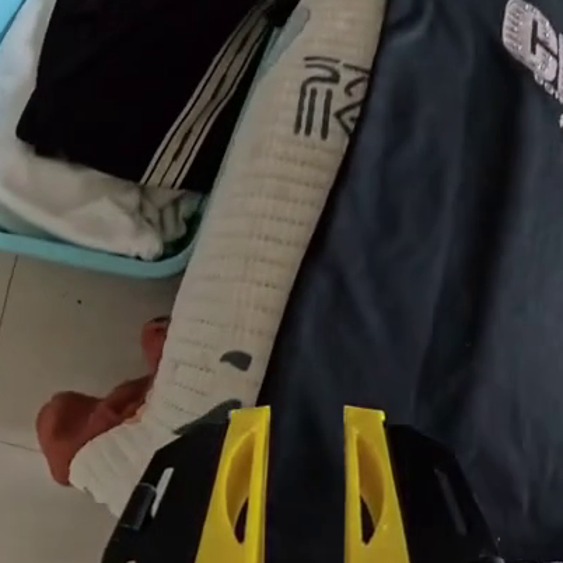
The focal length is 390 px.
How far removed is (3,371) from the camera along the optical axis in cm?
60.4

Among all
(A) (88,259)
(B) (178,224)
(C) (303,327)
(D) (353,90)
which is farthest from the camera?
(B) (178,224)

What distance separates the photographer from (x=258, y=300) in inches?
9.22

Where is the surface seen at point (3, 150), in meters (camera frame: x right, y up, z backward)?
(-0.335, 0.185, -0.418)

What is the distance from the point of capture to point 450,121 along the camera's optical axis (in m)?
0.280

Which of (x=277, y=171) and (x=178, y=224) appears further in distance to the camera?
(x=178, y=224)

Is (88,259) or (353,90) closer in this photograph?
(353,90)

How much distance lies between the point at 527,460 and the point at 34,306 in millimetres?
755

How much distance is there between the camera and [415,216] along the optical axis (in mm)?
254

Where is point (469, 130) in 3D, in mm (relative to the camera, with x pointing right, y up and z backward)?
(142, 126, -284)

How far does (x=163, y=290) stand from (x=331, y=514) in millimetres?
561

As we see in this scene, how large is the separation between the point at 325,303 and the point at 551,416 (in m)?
0.219

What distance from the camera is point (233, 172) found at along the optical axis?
10.92 inches

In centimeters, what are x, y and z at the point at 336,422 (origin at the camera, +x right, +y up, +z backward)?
(3.3, -8.1, -21.7)

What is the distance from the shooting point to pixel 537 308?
26.8 cm

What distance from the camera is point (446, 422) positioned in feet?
0.769

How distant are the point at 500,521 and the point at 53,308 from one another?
0.728m

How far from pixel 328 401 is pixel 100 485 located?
0.600ft

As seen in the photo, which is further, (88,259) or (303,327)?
(88,259)

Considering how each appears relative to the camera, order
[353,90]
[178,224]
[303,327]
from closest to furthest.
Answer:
[303,327], [353,90], [178,224]

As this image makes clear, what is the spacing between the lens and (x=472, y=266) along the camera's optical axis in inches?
10.12

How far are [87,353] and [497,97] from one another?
27.24 inches

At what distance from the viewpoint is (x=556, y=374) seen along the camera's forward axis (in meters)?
0.269
